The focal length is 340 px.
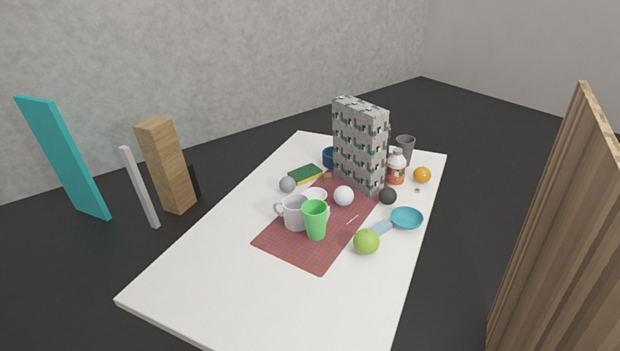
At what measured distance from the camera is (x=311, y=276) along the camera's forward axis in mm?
848

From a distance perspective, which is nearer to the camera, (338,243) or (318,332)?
(318,332)

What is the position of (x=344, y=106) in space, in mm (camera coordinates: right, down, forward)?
(105, -209, 1026)

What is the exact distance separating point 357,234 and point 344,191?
187 millimetres

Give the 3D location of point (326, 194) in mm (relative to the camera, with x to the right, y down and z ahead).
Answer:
(53, 62, 1089)

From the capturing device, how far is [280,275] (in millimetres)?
856

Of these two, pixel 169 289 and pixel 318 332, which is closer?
pixel 318 332

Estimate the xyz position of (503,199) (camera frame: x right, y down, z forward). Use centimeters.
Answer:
(135.8, 17.2, 238.6)

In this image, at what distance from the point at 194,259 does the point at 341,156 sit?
1.818 feet

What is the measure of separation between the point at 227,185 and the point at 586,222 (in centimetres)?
238.4

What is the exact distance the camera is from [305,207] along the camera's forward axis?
0.937 meters

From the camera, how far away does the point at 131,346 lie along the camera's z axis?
1638 millimetres

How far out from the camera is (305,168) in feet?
4.006

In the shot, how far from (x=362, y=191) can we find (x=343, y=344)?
1.703ft

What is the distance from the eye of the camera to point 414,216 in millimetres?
995

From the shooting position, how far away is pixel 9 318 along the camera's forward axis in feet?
5.954

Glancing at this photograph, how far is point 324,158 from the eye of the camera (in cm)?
124.7

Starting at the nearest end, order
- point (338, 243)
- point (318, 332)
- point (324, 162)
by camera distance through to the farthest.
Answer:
point (318, 332), point (338, 243), point (324, 162)

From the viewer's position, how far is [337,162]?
1.175 meters

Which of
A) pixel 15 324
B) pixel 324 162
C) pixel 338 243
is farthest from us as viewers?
pixel 15 324

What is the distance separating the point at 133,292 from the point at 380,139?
2.527 ft

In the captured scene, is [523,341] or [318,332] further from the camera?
[523,341]

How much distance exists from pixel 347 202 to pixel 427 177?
28.8 centimetres
